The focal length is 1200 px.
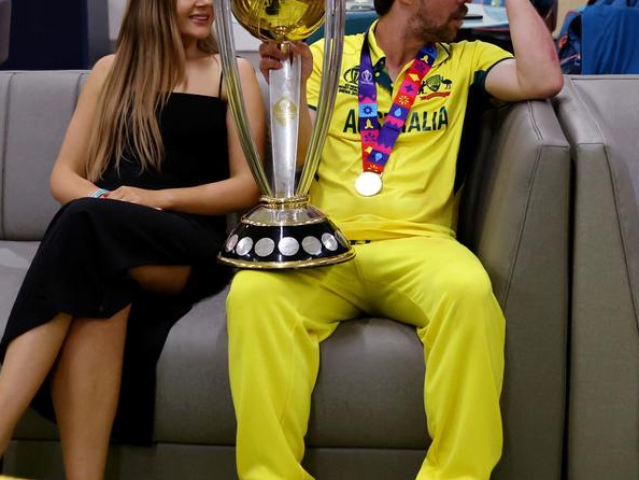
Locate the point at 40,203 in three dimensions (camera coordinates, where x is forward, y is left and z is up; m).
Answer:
(2.84, 0.67, 0.09)

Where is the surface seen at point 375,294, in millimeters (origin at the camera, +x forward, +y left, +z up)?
(2259, -106, -102)

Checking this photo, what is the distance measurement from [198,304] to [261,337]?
1.00 feet

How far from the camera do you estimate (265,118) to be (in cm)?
262

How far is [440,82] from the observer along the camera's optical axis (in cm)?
243

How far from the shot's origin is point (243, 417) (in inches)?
81.4

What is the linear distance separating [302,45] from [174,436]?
77cm

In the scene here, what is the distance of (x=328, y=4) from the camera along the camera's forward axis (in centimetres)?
213

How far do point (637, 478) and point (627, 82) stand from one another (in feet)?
3.22

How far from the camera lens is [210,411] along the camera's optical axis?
2.21 metres

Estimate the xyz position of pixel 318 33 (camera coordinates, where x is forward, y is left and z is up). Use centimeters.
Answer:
(487, 0, 84)

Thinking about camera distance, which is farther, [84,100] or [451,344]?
[84,100]

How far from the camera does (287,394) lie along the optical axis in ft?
6.88

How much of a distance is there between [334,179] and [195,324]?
0.42 meters

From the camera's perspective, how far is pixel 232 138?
2528mm

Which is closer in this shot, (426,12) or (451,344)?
(451,344)

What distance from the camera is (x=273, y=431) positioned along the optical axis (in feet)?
6.77

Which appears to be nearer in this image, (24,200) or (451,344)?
(451,344)

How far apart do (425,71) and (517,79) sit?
20cm

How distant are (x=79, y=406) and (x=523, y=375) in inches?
31.5

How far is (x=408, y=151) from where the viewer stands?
94.8 inches
